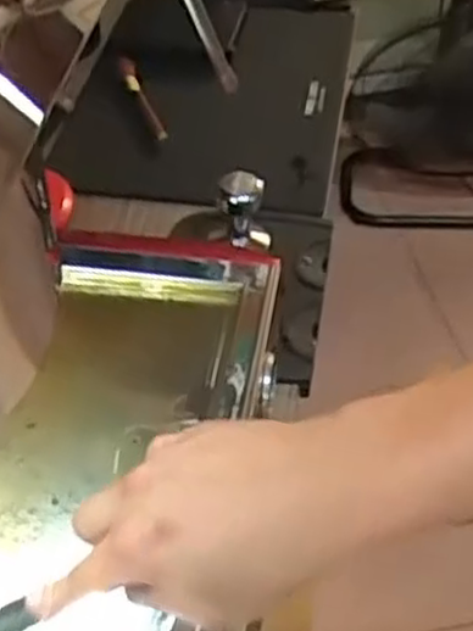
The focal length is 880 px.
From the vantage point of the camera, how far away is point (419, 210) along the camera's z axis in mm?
2056

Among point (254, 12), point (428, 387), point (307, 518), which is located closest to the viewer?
point (307, 518)

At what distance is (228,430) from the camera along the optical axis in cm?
36.9

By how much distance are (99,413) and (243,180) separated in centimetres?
29.8

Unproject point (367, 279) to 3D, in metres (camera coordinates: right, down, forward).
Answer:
(0.283, -0.077, 1.951)

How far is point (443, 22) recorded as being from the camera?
5.948 ft

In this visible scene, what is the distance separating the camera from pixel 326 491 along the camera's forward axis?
0.339 meters

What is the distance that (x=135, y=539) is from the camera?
0.342 metres

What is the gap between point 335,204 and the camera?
2063mm

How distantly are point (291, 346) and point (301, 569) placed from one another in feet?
1.340

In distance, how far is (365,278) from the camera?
1951 millimetres

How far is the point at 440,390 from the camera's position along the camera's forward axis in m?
1.889

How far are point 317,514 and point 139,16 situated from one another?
0.769 m

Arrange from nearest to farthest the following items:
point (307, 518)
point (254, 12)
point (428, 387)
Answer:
1. point (307, 518)
2. point (254, 12)
3. point (428, 387)

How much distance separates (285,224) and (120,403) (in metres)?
0.253

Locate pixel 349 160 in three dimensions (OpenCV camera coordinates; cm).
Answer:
(27.2, -37.7, 219.4)

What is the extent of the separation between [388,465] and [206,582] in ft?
0.276

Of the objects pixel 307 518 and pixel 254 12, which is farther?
pixel 254 12

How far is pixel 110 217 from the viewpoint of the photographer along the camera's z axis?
894mm

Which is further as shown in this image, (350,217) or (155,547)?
(350,217)

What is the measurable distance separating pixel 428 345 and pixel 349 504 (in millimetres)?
1643

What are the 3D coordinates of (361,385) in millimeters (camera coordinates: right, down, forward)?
(269, 152, 1924)

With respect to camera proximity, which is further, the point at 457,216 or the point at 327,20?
the point at 457,216
